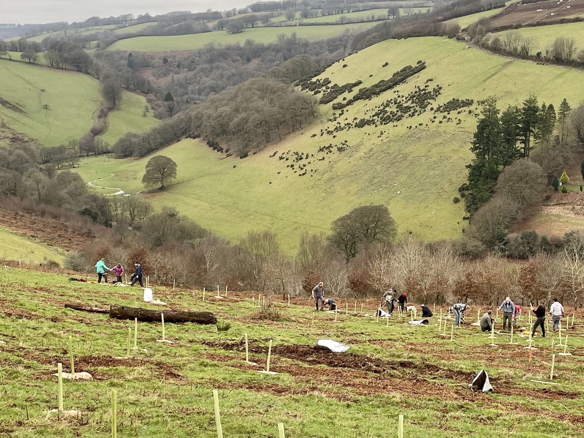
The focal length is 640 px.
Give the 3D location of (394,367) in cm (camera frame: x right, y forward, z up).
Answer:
(431, 2609, -629)

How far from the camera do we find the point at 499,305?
61469mm

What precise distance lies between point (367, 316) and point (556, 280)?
2730 cm

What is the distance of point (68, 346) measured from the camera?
22.4 meters

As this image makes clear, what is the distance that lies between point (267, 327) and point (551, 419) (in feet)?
58.8

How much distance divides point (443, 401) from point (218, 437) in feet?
31.0

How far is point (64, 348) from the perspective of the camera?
23.1 meters

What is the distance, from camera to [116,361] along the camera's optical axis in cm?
2203

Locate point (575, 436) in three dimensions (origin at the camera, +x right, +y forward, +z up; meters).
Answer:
(8.20, 17.01, -6.30)

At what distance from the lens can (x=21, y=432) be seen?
43.8ft

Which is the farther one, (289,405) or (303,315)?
(303,315)

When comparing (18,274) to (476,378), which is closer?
(476,378)

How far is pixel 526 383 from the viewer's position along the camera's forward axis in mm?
24567

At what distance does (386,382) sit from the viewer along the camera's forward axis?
23.1 meters

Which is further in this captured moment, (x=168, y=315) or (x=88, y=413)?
(x=168, y=315)

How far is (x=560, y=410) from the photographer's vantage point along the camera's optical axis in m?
20.3

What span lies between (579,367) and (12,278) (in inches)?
1344

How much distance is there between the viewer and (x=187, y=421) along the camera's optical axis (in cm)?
1505

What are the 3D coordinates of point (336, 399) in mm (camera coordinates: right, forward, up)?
(1414, 19513, -5689)

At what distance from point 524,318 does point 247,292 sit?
100 feet

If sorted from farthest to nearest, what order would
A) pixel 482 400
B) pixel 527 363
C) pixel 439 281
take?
pixel 439 281
pixel 527 363
pixel 482 400

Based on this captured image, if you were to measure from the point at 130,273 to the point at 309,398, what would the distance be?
49.3 metres

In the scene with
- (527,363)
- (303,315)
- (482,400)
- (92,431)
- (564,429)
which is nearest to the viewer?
(92,431)
